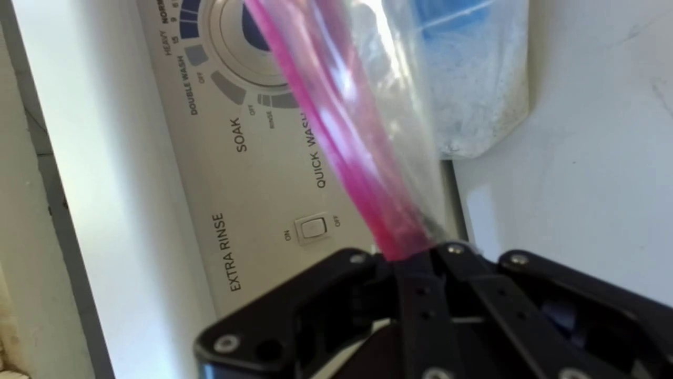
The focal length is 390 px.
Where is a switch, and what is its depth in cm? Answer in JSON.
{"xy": [314, 228], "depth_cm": 23.7}
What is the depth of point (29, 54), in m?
0.210
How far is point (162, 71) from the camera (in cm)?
21.0
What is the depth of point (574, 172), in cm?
24.0
